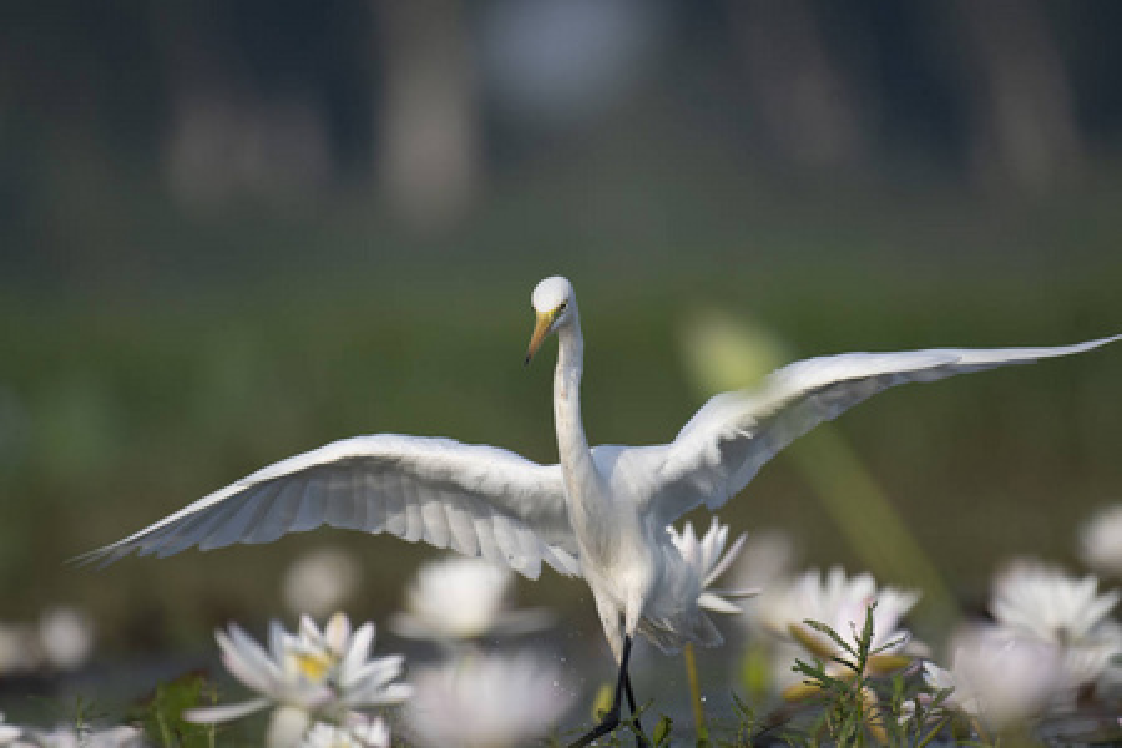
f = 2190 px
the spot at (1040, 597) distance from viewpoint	7.3 feet
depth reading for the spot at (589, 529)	9.8 feet
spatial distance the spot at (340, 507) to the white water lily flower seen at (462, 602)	2.5 feet
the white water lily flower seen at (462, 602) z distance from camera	7.8 feet
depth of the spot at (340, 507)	10.2 feet
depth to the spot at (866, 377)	9.1 feet
